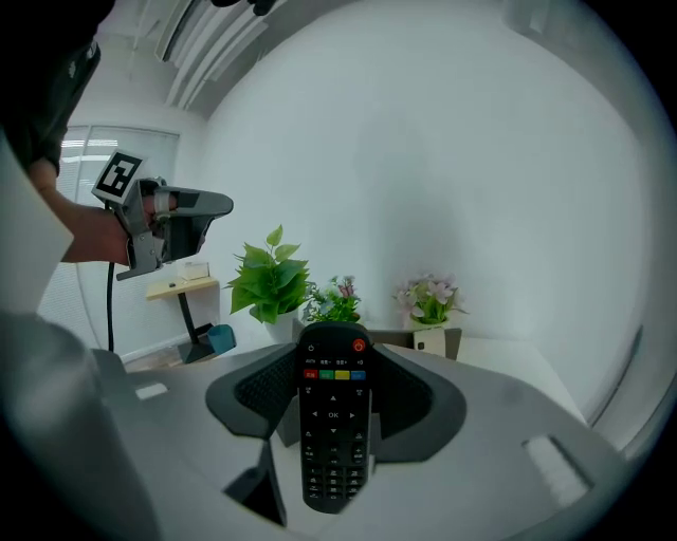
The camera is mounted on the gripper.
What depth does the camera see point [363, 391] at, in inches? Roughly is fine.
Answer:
4 in
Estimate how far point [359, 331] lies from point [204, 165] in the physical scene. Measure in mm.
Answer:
1920 mm
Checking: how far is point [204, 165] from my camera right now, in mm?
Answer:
1088 mm
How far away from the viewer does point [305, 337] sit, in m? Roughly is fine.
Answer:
0.10 m
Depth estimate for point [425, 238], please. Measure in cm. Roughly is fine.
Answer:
41 cm
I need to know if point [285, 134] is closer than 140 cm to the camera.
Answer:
yes
